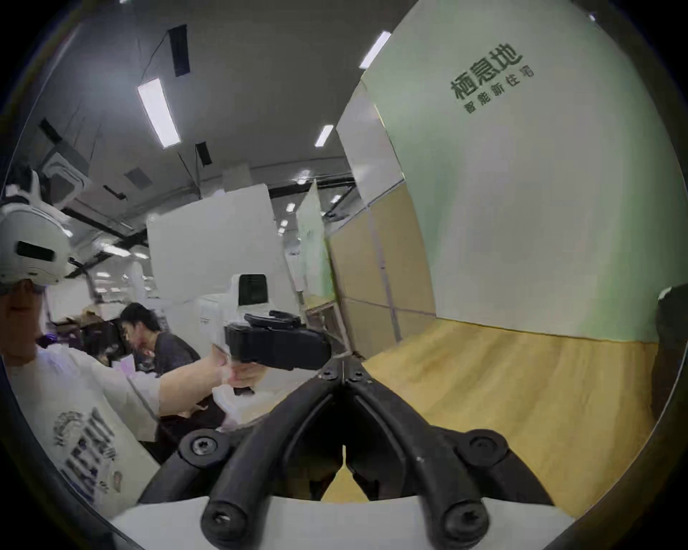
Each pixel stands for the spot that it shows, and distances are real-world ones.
How far is the spot at pixel <280, 296> from the spot at pixel <275, 277>? A rough figure will do. Don't use digits. seventeen centimetres
How far off is the spot at pixel <251, 249> from whoever took this picture? A rough figure will do. Don't use digits. one hundred fifty-seven centimetres
Does the camera see the spot at pixel <487, 295> from a shorter distance than the spot at pixel <384, 192>? yep
The spot at pixel <280, 296> closer than 400 centimetres to the lens? yep
